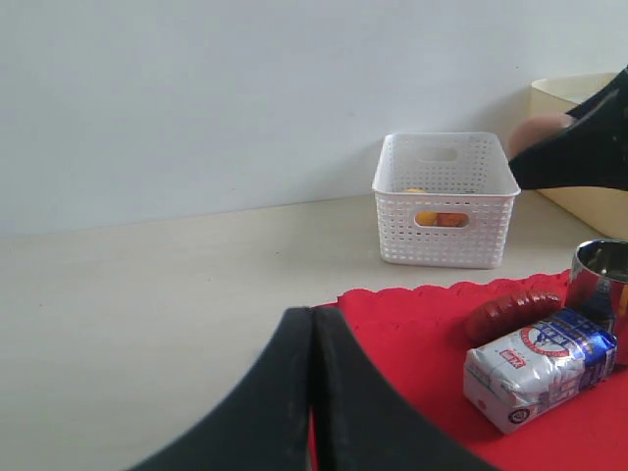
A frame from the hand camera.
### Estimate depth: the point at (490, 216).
about 48.9 cm

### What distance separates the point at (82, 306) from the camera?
about 51.3 cm

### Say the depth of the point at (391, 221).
about 51.4 cm

